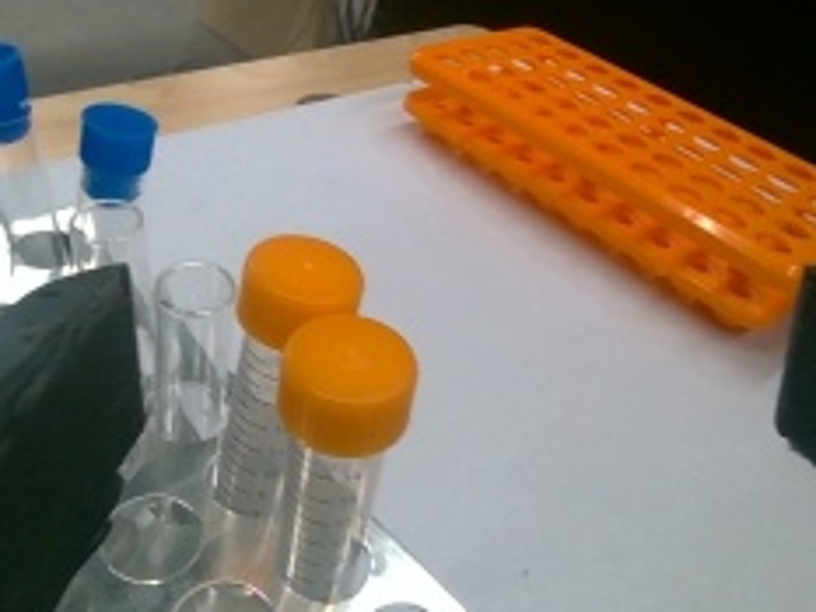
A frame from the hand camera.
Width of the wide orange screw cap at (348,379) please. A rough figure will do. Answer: About 2 cm.
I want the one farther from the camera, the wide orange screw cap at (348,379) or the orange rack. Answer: Looks like the orange rack.
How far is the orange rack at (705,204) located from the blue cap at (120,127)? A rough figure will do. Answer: About 28 cm.
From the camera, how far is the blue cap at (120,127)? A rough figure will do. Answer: 16 cm.
